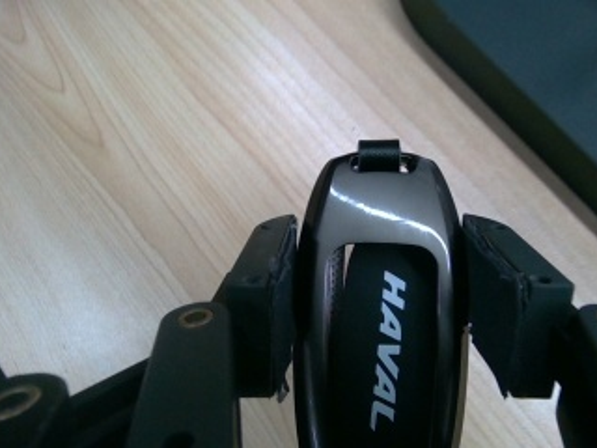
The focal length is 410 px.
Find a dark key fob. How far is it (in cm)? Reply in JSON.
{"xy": [379, 355], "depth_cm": 8.1}
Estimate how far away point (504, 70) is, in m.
0.18
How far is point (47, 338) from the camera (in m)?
0.19
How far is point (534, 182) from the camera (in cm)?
20.2
